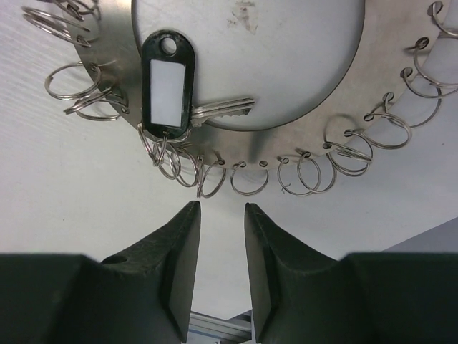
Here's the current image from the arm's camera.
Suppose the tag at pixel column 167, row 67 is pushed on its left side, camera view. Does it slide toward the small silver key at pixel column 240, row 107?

yes

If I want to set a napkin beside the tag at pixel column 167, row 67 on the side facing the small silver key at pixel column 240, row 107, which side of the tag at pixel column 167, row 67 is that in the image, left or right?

right

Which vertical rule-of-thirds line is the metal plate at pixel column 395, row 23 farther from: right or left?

left

